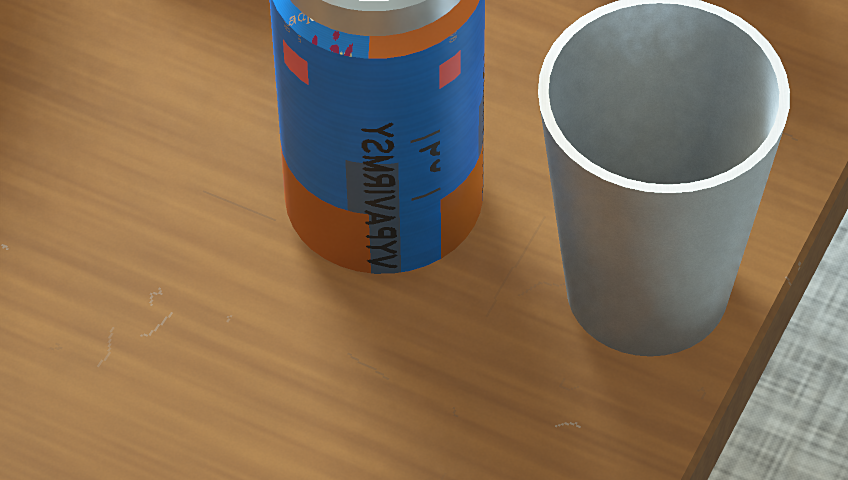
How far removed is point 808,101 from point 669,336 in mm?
113

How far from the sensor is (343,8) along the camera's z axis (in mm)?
895

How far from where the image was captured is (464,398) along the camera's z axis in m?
0.974

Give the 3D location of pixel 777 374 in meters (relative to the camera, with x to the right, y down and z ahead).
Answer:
(0.192, 0.073, 1.731)

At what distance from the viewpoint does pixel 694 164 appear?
0.981 m

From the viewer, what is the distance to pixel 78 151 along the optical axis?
3.381ft

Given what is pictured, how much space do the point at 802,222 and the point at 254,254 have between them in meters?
0.174

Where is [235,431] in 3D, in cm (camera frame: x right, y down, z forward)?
(-5.7, 5.8, 96.8)

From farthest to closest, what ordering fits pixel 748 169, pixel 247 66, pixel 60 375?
pixel 247 66
pixel 60 375
pixel 748 169

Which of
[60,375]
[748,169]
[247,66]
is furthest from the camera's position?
[247,66]

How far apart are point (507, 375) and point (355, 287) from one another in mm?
58

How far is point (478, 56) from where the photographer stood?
36.98 inches

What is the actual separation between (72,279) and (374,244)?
0.321 ft

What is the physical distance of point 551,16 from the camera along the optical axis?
106.2 cm

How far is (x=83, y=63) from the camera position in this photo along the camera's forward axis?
1.052 metres

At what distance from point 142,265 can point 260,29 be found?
0.101 m

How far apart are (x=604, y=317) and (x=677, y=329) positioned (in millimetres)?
22

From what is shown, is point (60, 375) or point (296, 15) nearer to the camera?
point (296, 15)

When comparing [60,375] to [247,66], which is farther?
[247,66]

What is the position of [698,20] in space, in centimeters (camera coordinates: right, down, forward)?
(8.1, -6.4, 93.8)

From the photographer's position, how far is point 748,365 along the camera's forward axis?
3.223 feet

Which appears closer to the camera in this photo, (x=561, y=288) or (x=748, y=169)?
(x=748, y=169)

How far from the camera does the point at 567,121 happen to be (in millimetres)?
949
